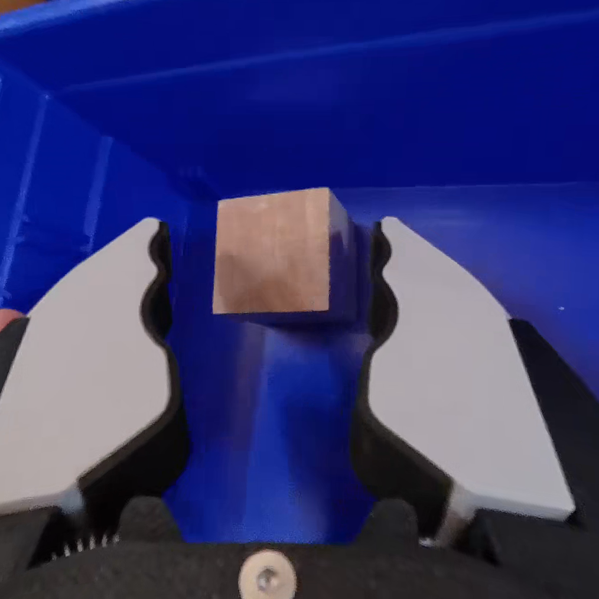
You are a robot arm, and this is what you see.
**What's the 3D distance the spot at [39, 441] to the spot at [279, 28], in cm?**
10 cm.

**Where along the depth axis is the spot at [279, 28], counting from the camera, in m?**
0.11 m.

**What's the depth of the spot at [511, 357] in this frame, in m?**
0.09 m.

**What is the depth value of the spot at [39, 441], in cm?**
7 cm.

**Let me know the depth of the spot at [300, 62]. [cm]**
12 cm.

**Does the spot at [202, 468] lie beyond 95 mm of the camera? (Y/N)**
Y.

